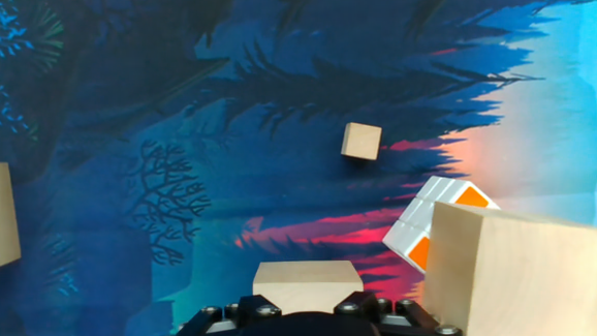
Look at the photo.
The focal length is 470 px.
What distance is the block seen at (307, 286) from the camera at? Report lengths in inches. 9.5 in
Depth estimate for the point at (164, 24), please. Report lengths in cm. 29.8 cm
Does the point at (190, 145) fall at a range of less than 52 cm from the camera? Yep
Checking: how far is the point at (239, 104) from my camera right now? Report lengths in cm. 30.1 cm
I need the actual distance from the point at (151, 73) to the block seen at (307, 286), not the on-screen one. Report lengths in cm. 16.5 cm
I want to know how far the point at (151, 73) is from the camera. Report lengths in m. 0.298 m
